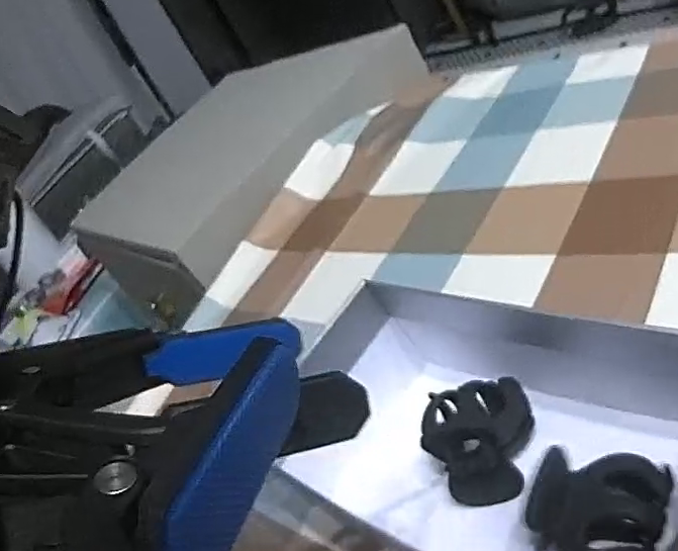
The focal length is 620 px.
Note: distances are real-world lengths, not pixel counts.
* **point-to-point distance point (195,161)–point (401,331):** 453 mm.
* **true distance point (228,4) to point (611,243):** 2494 mm.
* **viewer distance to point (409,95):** 581 mm.
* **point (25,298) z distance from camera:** 1146 mm.
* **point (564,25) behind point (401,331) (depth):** 1313 mm.
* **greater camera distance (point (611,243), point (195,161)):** Point (195,161).
